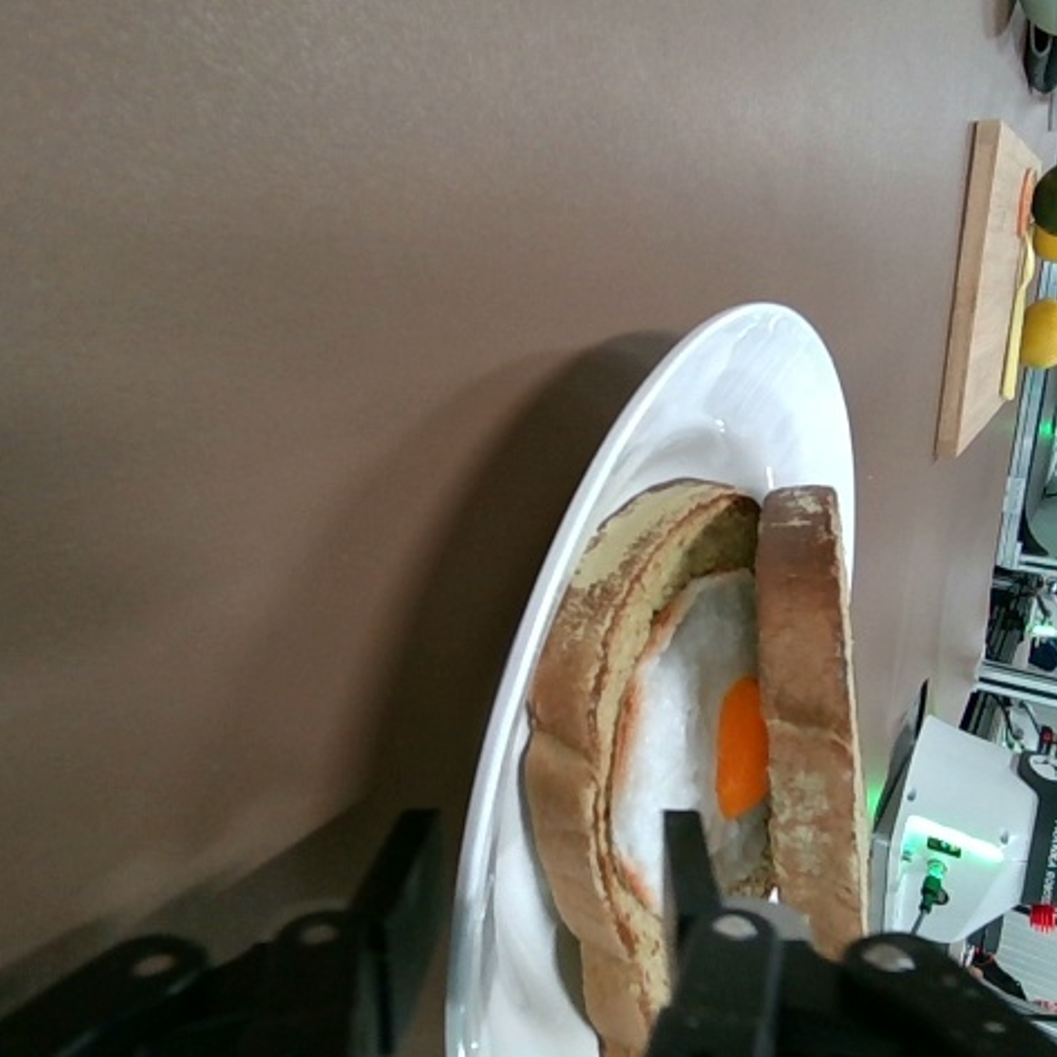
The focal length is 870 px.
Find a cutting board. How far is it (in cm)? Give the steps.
Location: (988, 264)
Endpoints: (970, 440), (1009, 127)
Span in pixels = sqrt((1009 - 970)^2 + (440 - 127)^2) = 315 px
Actual span ≈ 23.5 cm
Distance = focal length * actual span / span in pixels = 870 * 23.5 / 315 = 64.9 cm
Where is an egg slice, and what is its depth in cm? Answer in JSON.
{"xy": [691, 754], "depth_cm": 20.4}
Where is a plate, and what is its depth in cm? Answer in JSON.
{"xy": [740, 407], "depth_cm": 22.9}
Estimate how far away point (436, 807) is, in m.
0.176
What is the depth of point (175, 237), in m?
0.108
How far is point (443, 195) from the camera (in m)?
0.149
